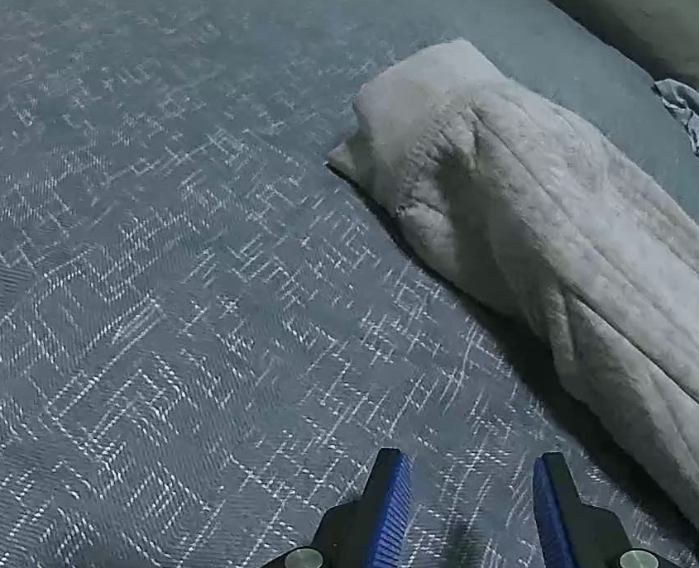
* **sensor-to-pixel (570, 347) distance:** 176 mm
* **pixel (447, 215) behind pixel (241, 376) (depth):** 43 mm
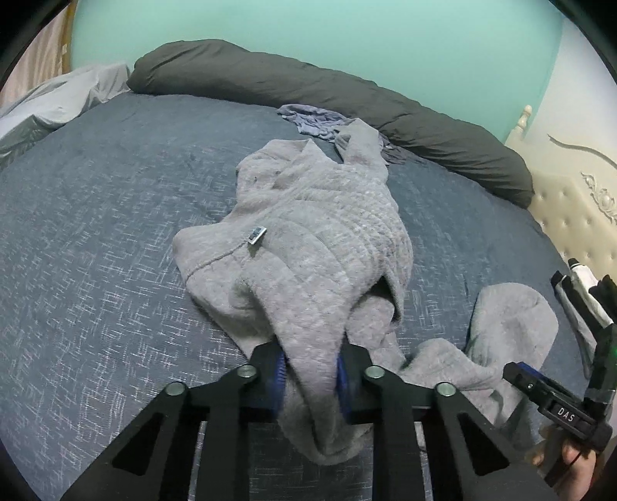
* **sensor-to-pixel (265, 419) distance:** 63 mm
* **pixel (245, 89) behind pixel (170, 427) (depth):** 516 mm
